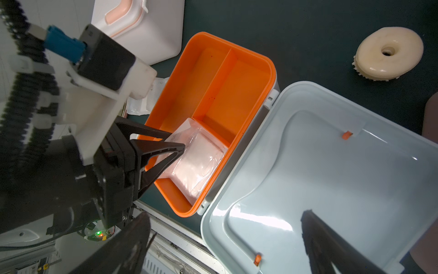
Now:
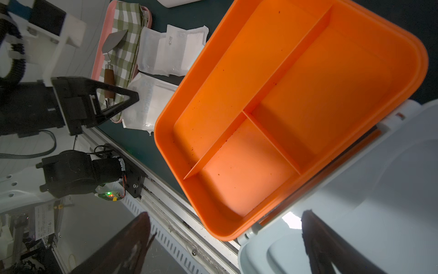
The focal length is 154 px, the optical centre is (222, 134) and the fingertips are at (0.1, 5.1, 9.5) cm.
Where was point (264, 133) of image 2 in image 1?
[208, 131]
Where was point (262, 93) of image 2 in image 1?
[205, 106]
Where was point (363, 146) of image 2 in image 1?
[262, 122]
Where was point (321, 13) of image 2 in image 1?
[227, 53]
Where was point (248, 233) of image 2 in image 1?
[203, 203]
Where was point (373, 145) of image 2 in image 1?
[266, 120]
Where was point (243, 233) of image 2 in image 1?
[200, 204]
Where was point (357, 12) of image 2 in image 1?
[242, 50]
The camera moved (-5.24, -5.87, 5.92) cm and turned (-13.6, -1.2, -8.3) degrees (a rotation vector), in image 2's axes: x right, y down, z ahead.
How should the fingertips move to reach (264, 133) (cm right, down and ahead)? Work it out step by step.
Same point in image 1: (208, 131)
Lens distortion: small
Without the rotation = (208, 131) rotated by (13.6, 1.2, 8.3) degrees = (214, 92)
Shift in x = 214 - 264 = -50 px
Pixels from centre = 214 - 222 = -8 px
Depth = (focal length × move right - pixels from centre × move ahead) / shift = (154 × (-5.24) - (-8) × 5.92) / (-50) = (-806.96 - (-47.36)) / (-50) = -759.6 / (-50) = 15.2 cm
Right of the camera = (x - centre x) × depth / focal length = (264 - 222) × 15.2 / 154 = 4.1 cm
Down from the camera = (y - centre y) × depth / focal length = (133 - 134) × 15.2 / 154 = -0.1 cm
Offset = (right, down, depth) - fingertips = (4.1, -0.1, 15.2) - (0.1, 5.1, 9.5) = (4.0, -5.2, 5.7) cm
Between the fingers? no
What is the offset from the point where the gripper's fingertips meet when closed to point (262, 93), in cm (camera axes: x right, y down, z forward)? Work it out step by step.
Same point in image 1: (205, 106)
Lens distortion: small
Without the rotation = (205, 106) rotated by (13.6, 1.2, 8.3) degrees = (214, 64)
Shift in x = 214 - 262 = -48 px
Pixels from centre = 214 - 222 = -8 px
Depth = (focal length × move right - pixels from centre × move ahead) / shift = (154 × (-5.24) - (-8) × 5.92) / (-48) = (-806.96 - (-47.36)) / (-48) = -759.6 / (-48) = 15.8 cm
Right of the camera ≈ 4.1 cm
Down from the camera ≈ -3.9 cm
Offset = (right, down, depth) - fingertips = (4.1, -3.9, 15.8) - (0.1, 5.1, 9.5) = (4.0, -9.0, 6.3) cm
Between the fingers? no
